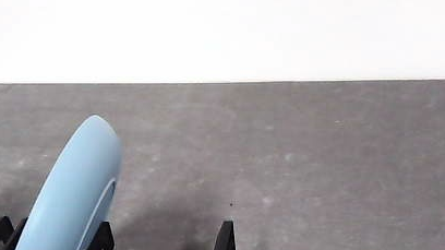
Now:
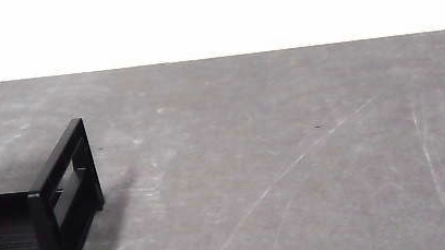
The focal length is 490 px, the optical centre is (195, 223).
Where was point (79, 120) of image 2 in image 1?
[231, 224]
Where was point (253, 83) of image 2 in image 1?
[388, 132]
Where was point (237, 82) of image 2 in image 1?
[370, 127]
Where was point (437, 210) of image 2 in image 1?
out of view
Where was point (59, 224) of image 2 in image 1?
out of view
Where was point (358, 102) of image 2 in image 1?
out of view
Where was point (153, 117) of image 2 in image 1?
[282, 166]
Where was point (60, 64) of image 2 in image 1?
[186, 72]
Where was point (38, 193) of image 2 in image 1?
out of view
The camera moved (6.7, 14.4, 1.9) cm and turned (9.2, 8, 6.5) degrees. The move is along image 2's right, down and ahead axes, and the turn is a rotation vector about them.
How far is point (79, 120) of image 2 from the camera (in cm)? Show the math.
In image 1: (231, 224)
Lens distortion: small
Without the rotation = (231, 224) rotated by (-9.2, -8, -6.5) degrees = (167, 303)
Shift in y = 303 - 120 = 183 px
Pixels from centre = 303 - 223 = 80 px
Depth = (focal length * move down - pixels from centre * move ahead) / shift = (490 * 14.4 - 80 * 1.9) / 183 = (7056 - 152) / 183 = 6904 / 183 = 37.7 cm
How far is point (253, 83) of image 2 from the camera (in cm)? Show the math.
In image 1: (388, 132)
Lens distortion: small
Without the rotation = (388, 132) rotated by (-9.2, -8, -6.5) degrees = (303, 198)
Shift in y = 198 - 83 = 115 px
Pixels from centre = 198 - 223 = -25 px
Depth = (focal length * move down - pixels from centre * move ahead) / shift = (490 * 14.4 - (-25) * 1.9) / 115 = (7056 - (-47.5)) / 115 = 7103.5 / 115 = 61.8 cm
